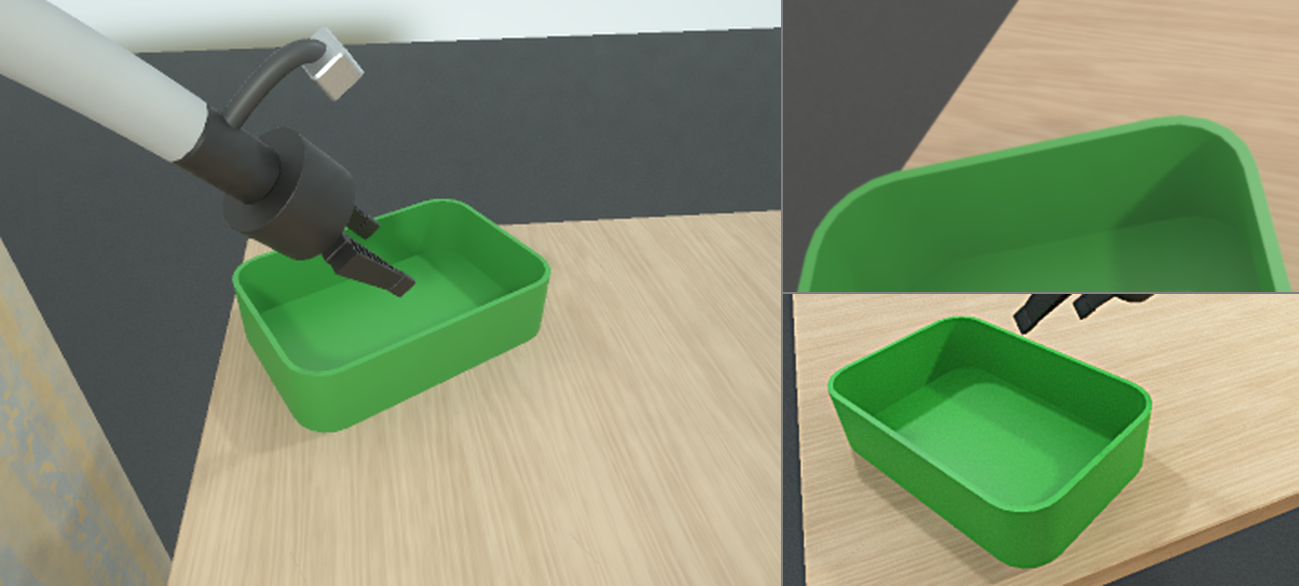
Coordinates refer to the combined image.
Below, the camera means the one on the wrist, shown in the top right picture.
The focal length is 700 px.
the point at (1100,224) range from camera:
0.36m
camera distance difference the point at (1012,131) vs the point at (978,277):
0.07m
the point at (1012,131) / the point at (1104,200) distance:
0.11m
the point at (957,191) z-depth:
0.34m
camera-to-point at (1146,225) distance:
0.36m
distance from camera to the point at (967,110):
0.47m
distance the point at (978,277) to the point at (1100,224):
0.07m
